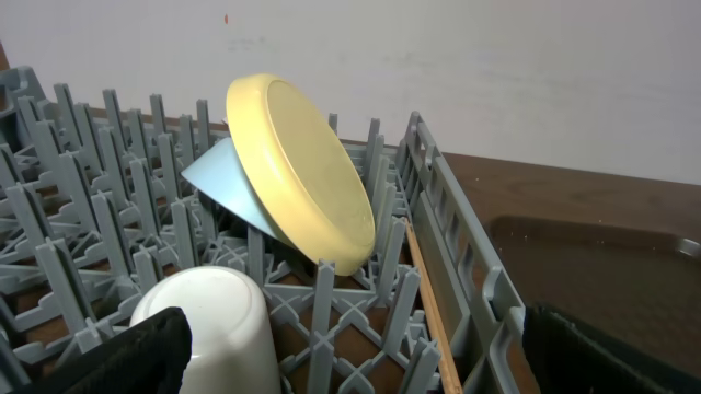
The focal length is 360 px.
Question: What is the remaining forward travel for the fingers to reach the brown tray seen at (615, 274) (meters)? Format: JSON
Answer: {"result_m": 0.245}

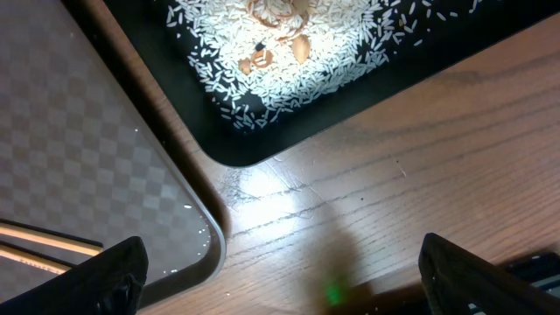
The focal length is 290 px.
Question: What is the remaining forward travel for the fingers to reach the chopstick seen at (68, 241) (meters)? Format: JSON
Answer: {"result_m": 0.114}

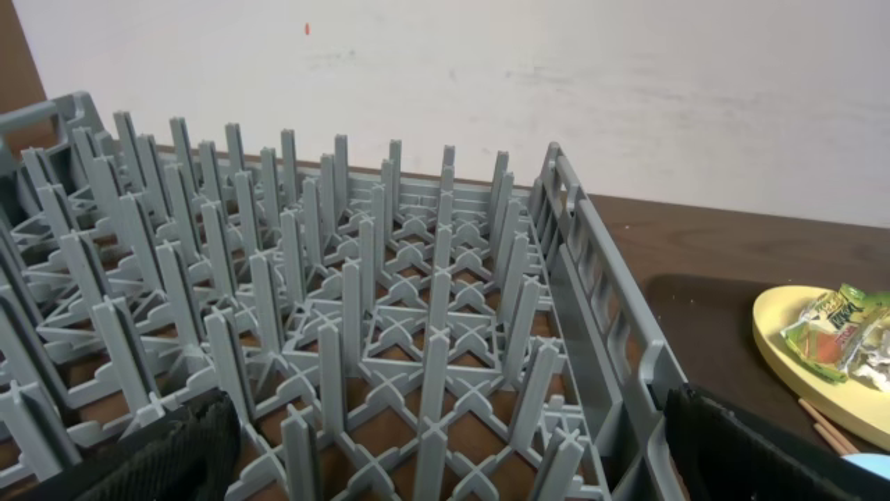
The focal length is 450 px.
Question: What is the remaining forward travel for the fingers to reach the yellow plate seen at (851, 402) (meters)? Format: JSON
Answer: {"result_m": 0.176}

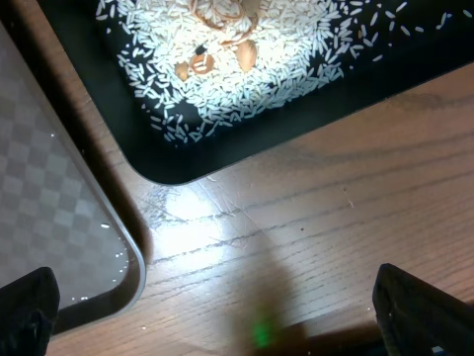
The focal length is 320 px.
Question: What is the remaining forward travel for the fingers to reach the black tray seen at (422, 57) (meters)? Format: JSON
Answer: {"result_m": 0.117}

